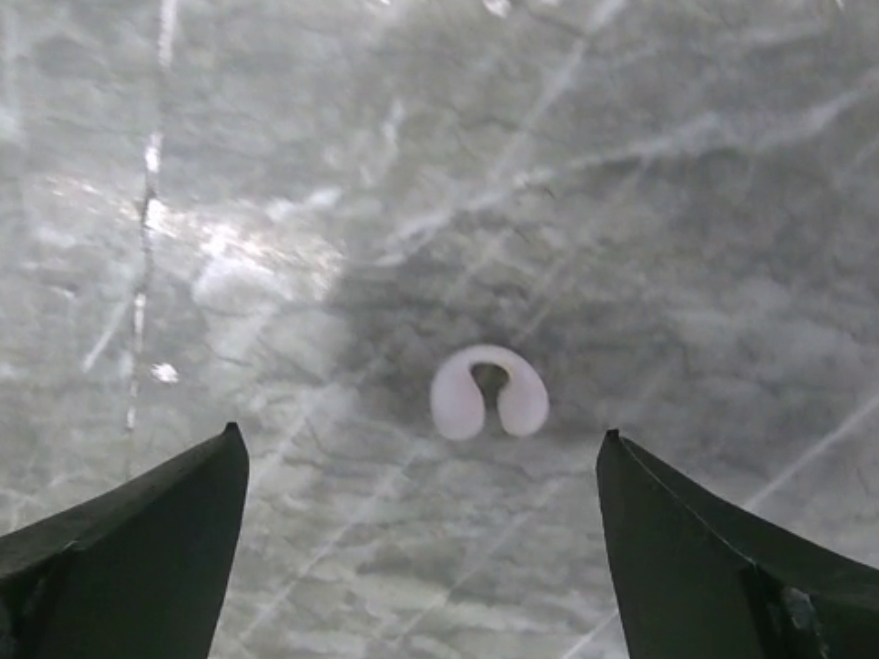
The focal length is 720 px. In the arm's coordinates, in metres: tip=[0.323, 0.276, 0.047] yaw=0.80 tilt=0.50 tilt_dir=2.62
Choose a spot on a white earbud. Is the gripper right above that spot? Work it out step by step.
White earbud: pixel (457, 401)
Going straight down, the gripper lands at: (443, 383)
Offset right in the image ≈ 0.003 m
Offset up in the image ≈ -0.005 m
Image right, in the arm's axes = (cos(yaw), sin(yaw)) = (cos(0.80), sin(0.80)) = (0.697, 0.717)
Image up, in the arm's axes = (-sin(yaw), cos(yaw)) = (-0.717, 0.697)
Move = offset right * image right + offset up * image up = 0.003 * (0.697, 0.717) + (-0.005) * (-0.717, 0.697) = (0.006, -0.001) m
Goal = tip + move = (0.323, 0.276) + (0.006, -0.001) = (0.329, 0.275) m
Length of the move = sqrt(0.006^2 + (-0.001)^2) = 0.006 m
Lined up (within 0.02 m)? 0.006 < 0.02, so yes
